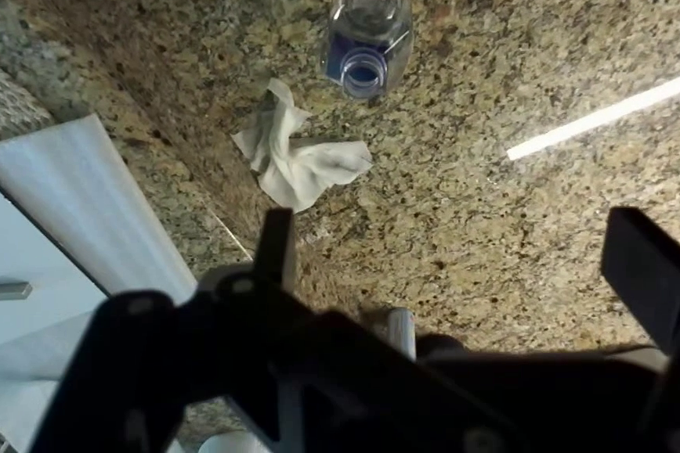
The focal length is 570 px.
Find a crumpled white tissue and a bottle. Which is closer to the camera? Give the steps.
Crumpled white tissue: pixel (300, 160), depth ≈ 60.5 cm
Bottle: pixel (374, 23), depth ≈ 43.7 cm
Depths: 43.7 < 60.5
Closer to the camera: bottle
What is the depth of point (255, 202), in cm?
62.7
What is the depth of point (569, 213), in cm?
64.5
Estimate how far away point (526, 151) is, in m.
0.60
